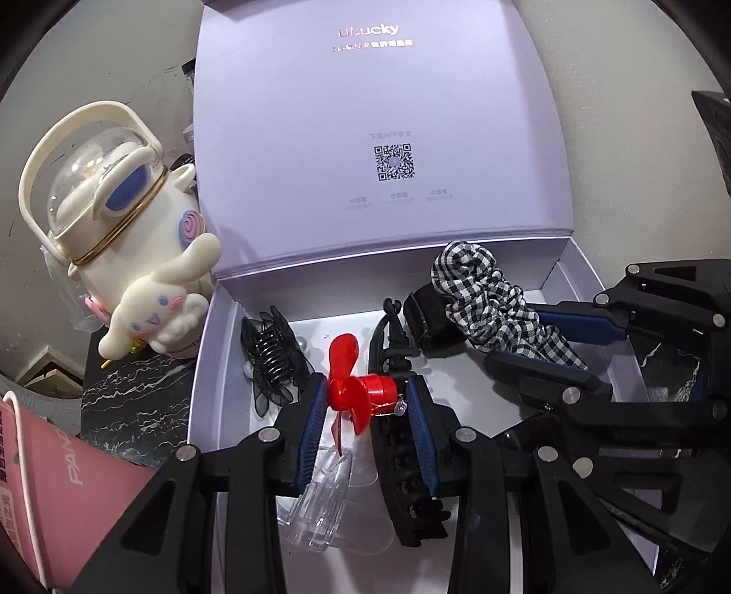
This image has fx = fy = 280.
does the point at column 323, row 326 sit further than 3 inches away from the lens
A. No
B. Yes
B.
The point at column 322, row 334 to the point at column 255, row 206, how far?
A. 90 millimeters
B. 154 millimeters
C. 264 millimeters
A.
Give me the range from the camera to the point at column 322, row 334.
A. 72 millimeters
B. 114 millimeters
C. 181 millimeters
C.
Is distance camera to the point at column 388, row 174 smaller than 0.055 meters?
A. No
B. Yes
A.
